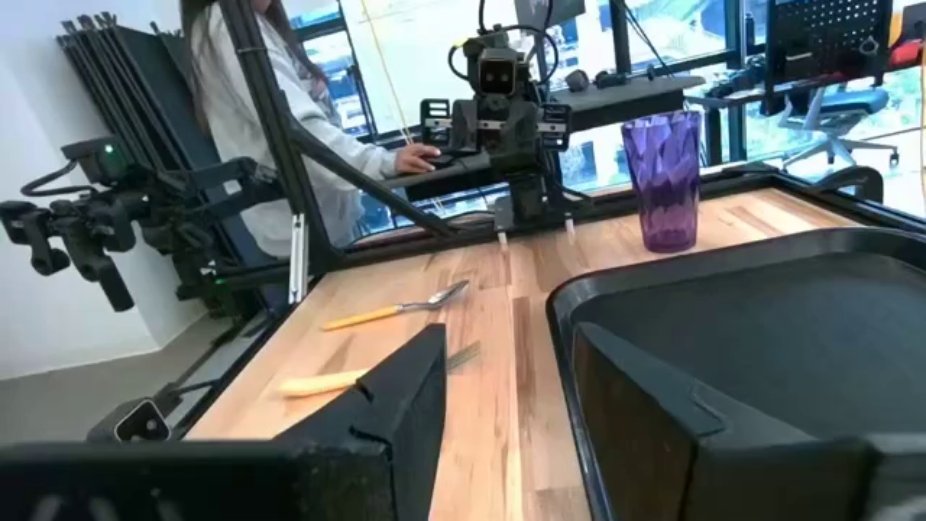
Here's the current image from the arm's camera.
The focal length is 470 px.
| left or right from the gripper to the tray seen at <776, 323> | right |
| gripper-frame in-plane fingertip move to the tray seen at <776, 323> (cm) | 24.8 right / 13.4 down |
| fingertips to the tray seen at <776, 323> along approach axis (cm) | 25.9 |
